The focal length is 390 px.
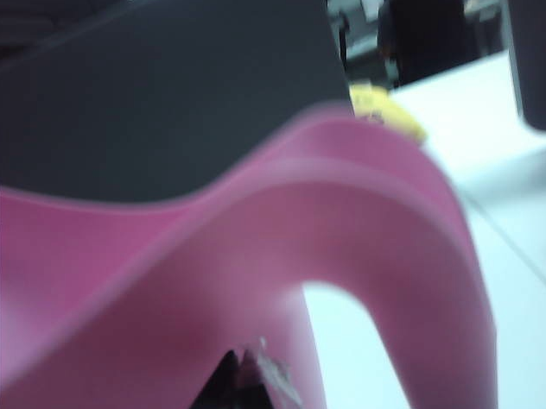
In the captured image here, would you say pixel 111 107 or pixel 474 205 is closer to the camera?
pixel 474 205

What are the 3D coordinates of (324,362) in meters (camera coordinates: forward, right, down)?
(0.330, 0.043, 0.133)

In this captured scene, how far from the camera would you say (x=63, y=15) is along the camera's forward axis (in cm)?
482.8

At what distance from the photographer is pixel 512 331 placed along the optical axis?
0.29m

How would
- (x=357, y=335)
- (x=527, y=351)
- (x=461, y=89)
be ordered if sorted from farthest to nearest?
(x=461, y=89)
(x=357, y=335)
(x=527, y=351)

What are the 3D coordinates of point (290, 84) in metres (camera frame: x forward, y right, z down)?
(0.499, 0.023, -0.153)

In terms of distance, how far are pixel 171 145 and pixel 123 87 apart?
0.310ft

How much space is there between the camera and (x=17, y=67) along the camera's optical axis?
1.703 feet

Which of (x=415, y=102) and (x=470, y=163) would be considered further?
(x=415, y=102)

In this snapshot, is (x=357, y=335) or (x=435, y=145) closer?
(x=357, y=335)

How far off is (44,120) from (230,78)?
0.27m

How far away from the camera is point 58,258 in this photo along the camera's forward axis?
206mm

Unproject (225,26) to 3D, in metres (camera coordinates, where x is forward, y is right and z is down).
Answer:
(0.481, -0.057, -0.218)

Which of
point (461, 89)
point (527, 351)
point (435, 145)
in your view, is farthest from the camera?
point (461, 89)

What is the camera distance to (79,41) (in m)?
0.50

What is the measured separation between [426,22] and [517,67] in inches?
90.50

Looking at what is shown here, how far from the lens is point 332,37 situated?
476mm

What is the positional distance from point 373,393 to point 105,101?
1.544 feet

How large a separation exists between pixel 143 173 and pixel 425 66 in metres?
2.48

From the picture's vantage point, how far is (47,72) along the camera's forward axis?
0.52m

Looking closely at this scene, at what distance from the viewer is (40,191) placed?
59.1 centimetres

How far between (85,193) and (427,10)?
251.1cm

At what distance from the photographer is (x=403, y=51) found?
2542 millimetres
